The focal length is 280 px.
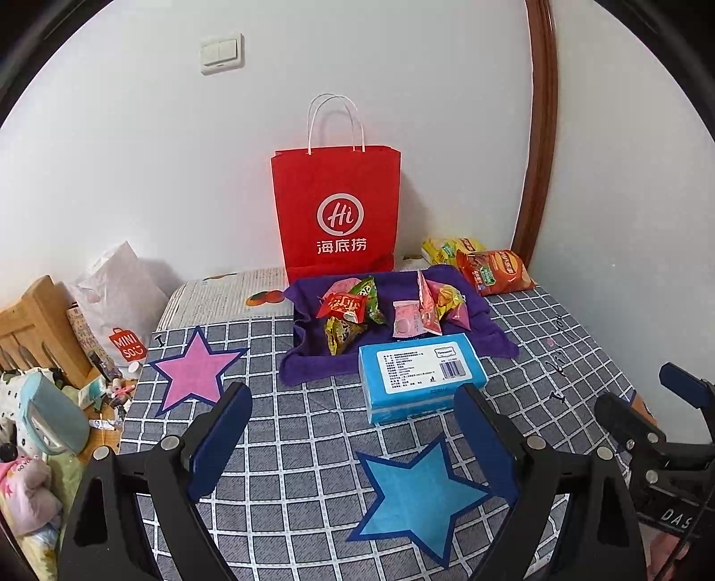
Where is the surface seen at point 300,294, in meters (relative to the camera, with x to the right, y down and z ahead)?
(-0.094, -0.029, 0.490)

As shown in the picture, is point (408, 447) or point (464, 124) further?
point (464, 124)

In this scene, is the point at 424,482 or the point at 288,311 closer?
the point at 424,482

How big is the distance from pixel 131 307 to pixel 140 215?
0.21 m

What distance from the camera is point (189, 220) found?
512mm

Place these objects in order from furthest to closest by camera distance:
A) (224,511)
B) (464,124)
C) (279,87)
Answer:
(464,124), (279,87), (224,511)

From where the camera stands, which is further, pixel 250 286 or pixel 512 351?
pixel 250 286

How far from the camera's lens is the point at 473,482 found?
252mm

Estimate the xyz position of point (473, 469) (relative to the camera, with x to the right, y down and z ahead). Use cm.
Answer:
(14.6, 19.1, 26.5)

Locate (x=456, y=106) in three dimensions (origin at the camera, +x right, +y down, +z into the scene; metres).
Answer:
(0.241, -0.474, 0.472)

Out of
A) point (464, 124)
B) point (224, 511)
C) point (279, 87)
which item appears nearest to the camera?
point (224, 511)

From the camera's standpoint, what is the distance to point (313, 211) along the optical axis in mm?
461

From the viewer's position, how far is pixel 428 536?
0.21 meters

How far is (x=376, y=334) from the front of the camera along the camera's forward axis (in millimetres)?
450

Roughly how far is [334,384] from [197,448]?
317mm

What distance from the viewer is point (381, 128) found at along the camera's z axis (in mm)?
488

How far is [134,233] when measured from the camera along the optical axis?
482 mm

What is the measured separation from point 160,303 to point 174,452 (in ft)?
2.02

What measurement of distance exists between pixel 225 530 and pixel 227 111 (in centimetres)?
66.6

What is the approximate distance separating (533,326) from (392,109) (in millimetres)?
534

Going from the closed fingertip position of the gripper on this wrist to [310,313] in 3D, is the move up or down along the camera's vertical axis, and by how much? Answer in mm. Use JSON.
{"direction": "up", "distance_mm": 30}

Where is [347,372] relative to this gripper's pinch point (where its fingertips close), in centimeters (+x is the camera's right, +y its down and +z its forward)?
(-0.7, 5.3, 25.6)

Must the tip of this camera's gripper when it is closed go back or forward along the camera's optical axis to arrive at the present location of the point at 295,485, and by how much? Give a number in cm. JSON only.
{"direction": "forward", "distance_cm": 12.7}

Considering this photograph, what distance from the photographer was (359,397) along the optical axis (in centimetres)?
35.9

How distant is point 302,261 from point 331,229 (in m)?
0.09

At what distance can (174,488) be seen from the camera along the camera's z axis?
0.05 m

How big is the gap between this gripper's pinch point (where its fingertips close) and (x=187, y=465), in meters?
0.09
